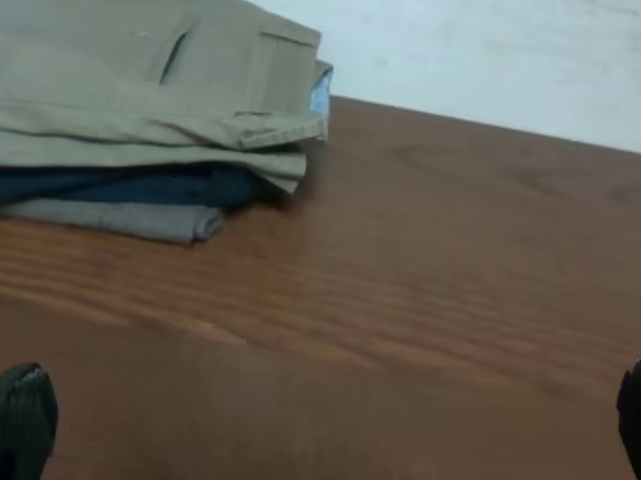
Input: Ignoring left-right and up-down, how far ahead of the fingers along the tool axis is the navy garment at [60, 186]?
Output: 24.5cm
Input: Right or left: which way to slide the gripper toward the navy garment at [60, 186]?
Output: left
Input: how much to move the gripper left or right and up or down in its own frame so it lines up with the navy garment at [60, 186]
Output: left by 16.5cm, then down by 8.7cm
